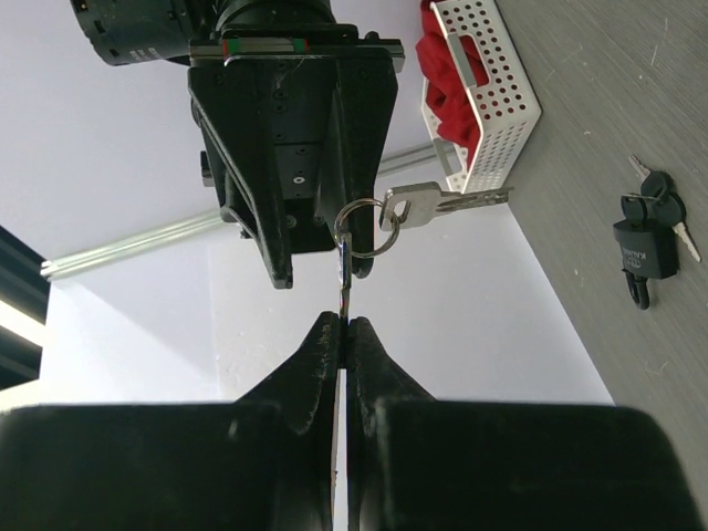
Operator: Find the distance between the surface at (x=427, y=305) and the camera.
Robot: about 32.2 inches
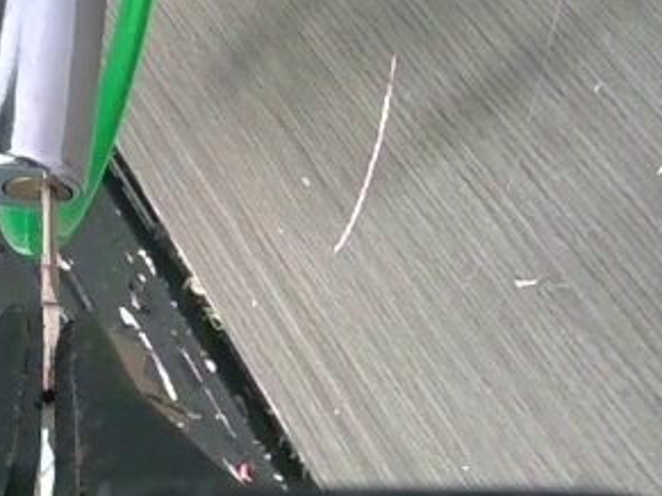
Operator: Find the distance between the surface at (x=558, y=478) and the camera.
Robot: about 14.8 inches
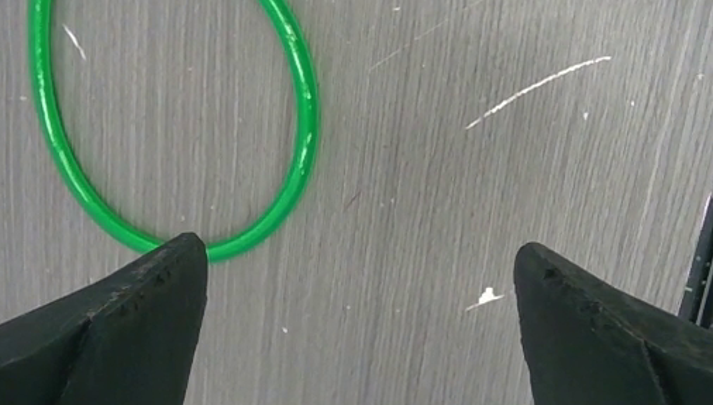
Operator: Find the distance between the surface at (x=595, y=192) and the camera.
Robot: about 12.5 inches
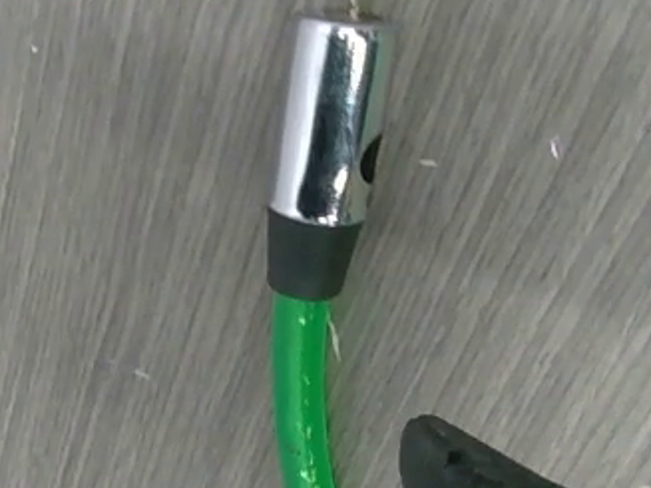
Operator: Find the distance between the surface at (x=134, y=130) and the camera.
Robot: about 8.1 inches
